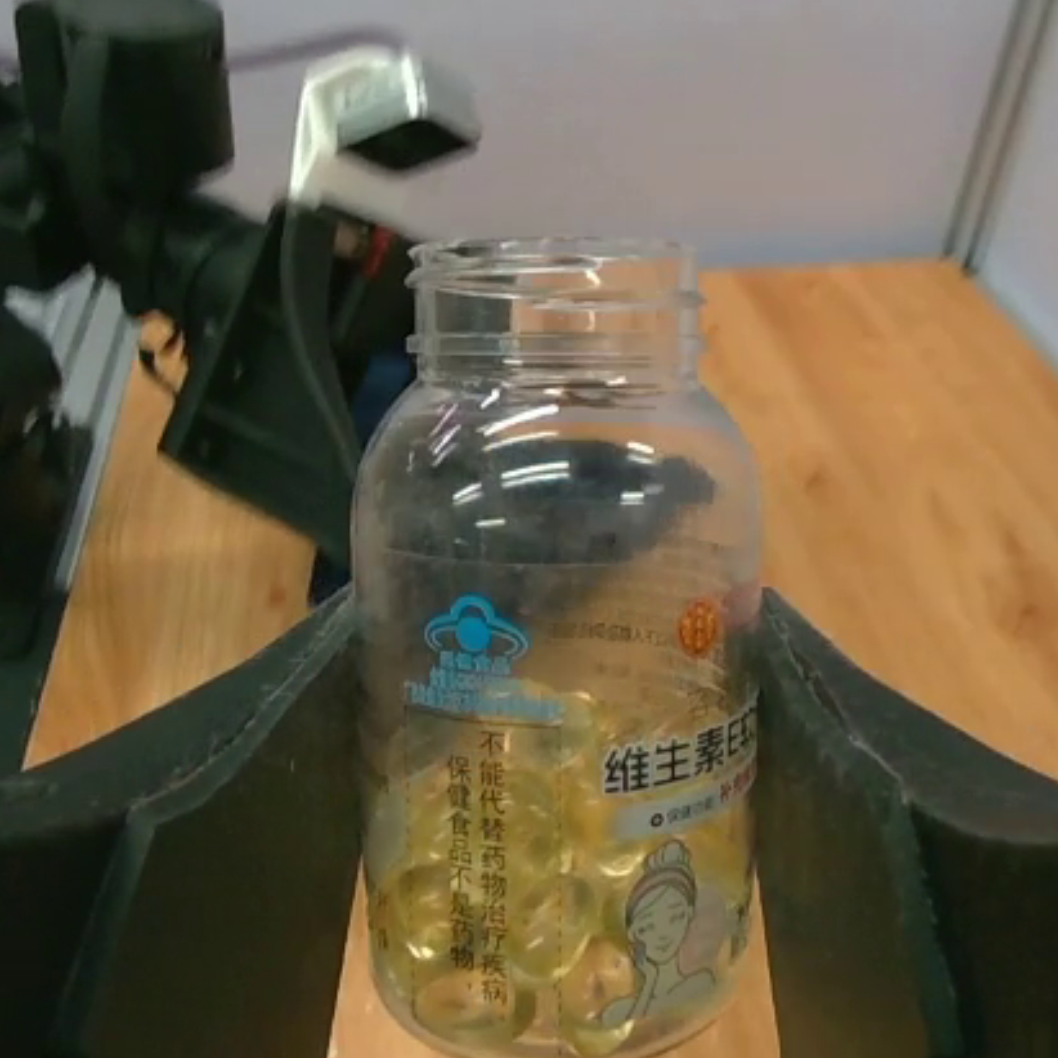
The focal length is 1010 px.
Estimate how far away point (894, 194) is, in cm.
91.4
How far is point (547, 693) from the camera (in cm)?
10.4
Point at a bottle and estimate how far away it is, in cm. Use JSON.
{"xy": [554, 503], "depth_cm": 10.4}
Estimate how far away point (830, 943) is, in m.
0.082
